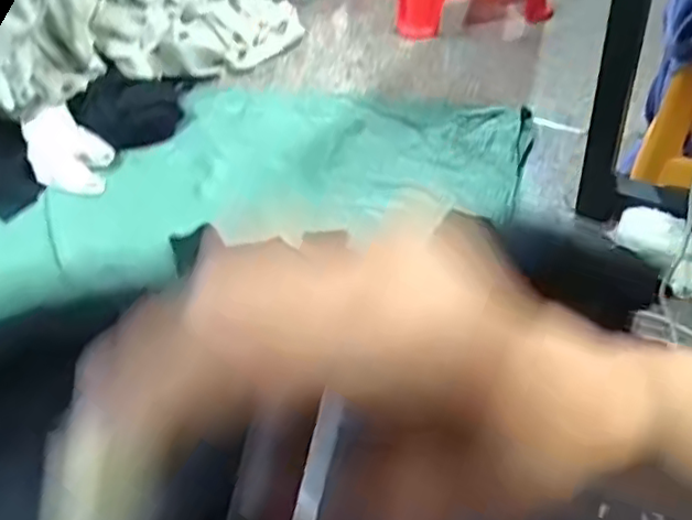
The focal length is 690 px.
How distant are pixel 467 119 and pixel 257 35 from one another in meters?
0.592

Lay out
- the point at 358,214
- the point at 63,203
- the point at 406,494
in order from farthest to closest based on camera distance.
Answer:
the point at 63,203 > the point at 358,214 > the point at 406,494

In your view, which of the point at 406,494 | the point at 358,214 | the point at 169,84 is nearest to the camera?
the point at 406,494

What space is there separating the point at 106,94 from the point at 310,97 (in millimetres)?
437

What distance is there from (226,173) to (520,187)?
22.69 inches

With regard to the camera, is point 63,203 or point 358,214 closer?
point 358,214

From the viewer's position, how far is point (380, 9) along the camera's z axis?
177.1 centimetres

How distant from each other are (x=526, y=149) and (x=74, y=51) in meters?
0.957

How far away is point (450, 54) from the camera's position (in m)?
1.484

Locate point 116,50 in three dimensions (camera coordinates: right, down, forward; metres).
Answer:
(-0.510, -0.466, 1.521)

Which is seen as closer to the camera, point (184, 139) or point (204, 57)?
point (184, 139)

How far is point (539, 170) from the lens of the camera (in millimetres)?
1306

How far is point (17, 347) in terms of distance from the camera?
0.738ft

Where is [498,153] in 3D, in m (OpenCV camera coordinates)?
(0.291, -0.202, 1.306)

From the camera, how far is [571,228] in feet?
3.877

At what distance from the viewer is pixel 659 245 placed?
3.529 feet

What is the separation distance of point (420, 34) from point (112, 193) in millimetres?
846

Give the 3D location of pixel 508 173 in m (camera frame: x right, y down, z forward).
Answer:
(0.308, -0.164, 1.300)

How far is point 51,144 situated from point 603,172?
106.5 centimetres

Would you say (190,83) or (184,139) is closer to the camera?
(184,139)

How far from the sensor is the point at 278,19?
1687 mm

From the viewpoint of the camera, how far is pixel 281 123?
1.406 meters

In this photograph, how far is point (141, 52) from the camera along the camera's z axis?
1549 millimetres
